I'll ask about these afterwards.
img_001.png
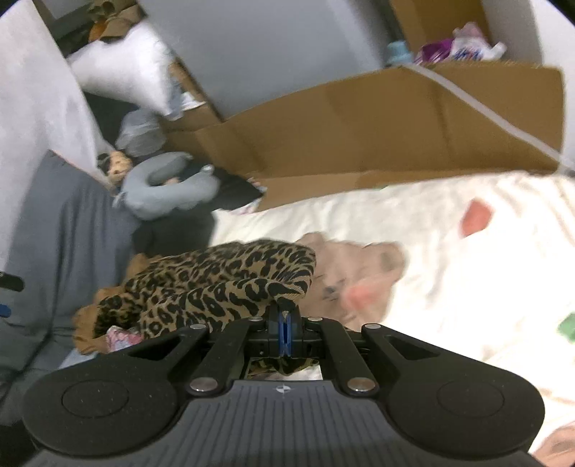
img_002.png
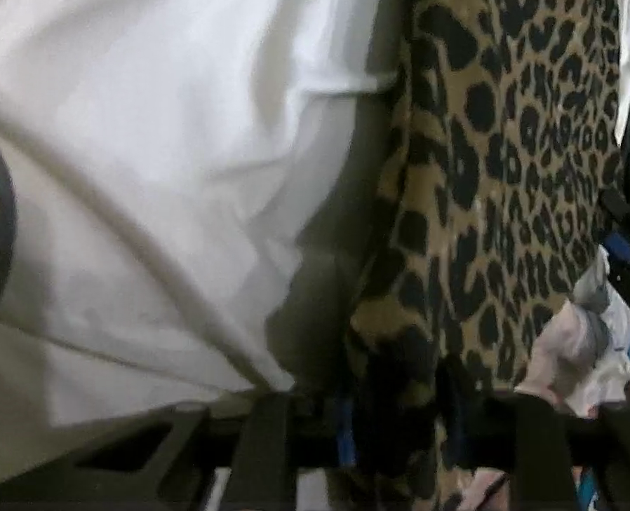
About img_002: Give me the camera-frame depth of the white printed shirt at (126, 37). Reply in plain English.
I'd say 4.0 inches.
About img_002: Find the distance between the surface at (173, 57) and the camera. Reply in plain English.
Maybe 4.3 inches.
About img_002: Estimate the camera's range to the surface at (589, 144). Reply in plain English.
I'd estimate 12.2 inches.
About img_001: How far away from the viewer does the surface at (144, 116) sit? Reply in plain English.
Close to 24.4 inches.
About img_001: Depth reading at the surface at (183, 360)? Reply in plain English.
It's 2.7 inches away.
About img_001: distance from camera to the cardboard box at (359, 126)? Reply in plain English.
Around 19.3 inches.
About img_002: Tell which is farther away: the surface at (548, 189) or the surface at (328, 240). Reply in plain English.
I think the surface at (548, 189).
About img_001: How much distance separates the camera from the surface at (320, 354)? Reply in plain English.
The camera is 3.7 inches from the surface at (320, 354).
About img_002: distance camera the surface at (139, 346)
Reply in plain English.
Approximately 4.2 inches.
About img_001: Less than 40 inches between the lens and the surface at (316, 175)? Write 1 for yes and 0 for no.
1
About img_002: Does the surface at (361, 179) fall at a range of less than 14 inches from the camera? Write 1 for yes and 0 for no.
1
